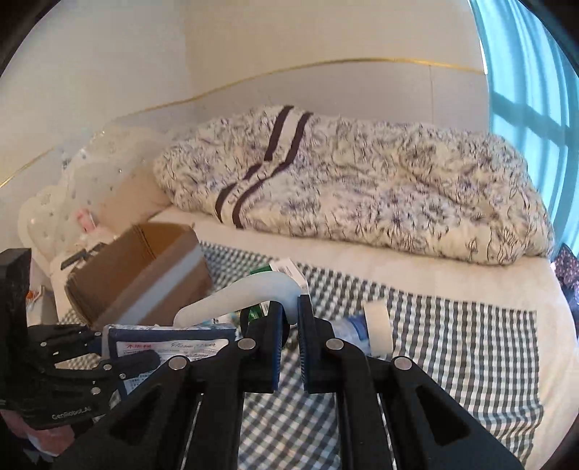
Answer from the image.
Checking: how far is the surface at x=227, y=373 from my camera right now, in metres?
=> About 0.064 m.
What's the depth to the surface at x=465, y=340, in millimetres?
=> Estimated at 251 mm.
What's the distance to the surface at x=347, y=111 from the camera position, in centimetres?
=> The depth is 104.7 cm.
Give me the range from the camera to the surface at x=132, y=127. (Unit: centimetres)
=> Somewhere near 110.5 cm.
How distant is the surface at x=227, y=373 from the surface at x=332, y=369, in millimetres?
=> I'd say 38 mm.
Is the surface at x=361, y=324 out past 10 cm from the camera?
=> yes
